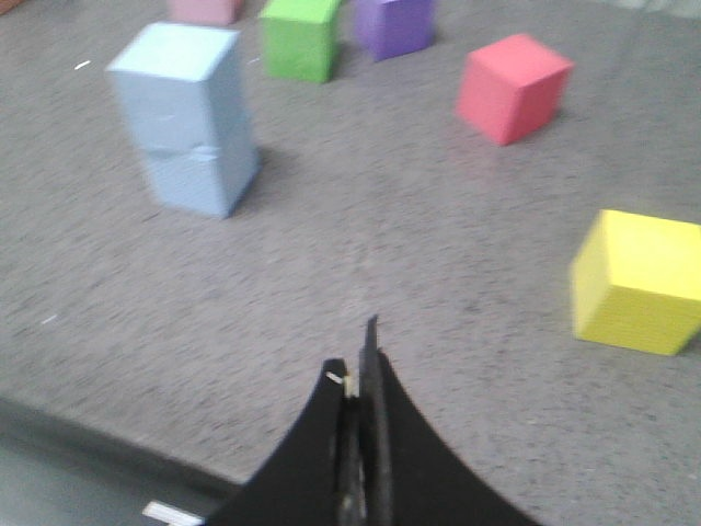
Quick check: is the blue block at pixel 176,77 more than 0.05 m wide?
yes
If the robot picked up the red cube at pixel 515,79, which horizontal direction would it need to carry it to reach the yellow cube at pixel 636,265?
right
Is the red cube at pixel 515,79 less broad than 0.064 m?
no
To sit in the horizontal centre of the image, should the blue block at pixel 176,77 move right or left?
right
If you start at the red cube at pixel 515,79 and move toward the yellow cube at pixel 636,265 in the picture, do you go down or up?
down
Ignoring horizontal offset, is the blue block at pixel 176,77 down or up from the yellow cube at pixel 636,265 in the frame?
up
